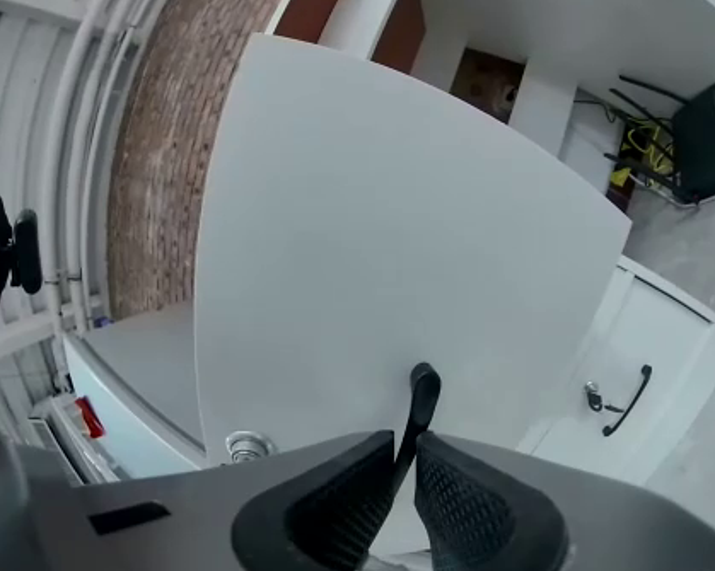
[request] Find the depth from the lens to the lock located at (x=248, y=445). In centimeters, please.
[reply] 11.2 cm
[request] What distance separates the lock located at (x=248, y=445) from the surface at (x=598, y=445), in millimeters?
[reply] 444 mm
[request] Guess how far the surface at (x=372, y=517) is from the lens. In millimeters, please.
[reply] 75 mm
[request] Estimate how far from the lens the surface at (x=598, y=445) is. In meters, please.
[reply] 0.230 m
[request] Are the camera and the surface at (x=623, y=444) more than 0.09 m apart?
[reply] Yes
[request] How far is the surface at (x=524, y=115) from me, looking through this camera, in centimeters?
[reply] 50.7 cm
